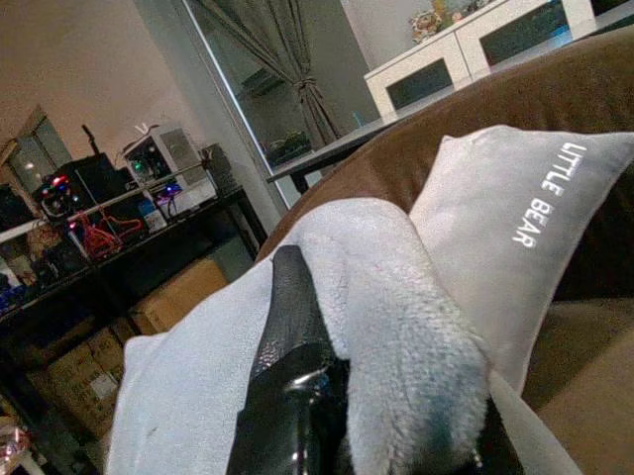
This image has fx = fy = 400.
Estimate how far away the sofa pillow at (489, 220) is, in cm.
52.6
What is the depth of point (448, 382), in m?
0.062
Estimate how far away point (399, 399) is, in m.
0.062
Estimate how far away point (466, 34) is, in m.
1.325
